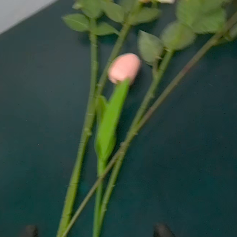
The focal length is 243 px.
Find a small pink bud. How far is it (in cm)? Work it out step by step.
Location: (124, 66)
Endpoints: (116, 83), (132, 53)
Size in pixels = √((132 - 116)² + (83 - 53)²) = 34 px
Actual size ≈ 4.8 cm
Distance = focal length × actual size / size in pixels = 243 × 4.8 / 34 = 34.3 cm
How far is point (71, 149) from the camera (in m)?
0.342
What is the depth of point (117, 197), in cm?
28.7
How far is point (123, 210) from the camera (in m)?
0.278
